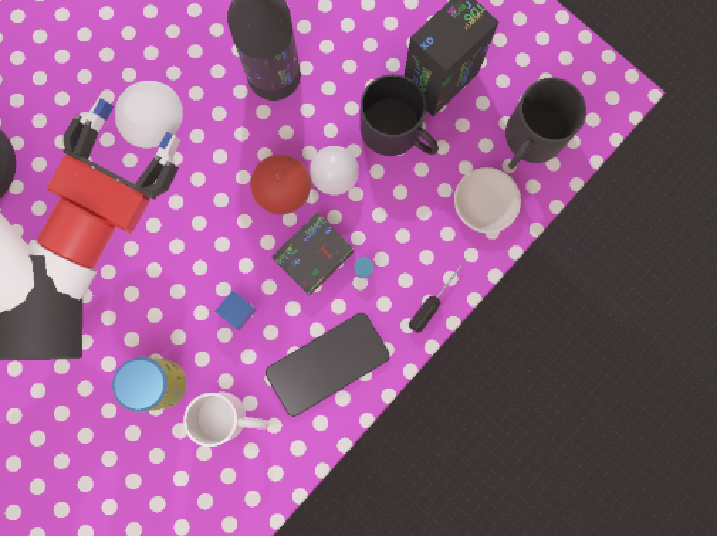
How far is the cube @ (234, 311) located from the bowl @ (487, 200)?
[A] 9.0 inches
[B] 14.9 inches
B
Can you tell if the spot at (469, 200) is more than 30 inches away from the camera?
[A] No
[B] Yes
B
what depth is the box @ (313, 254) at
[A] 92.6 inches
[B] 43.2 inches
B
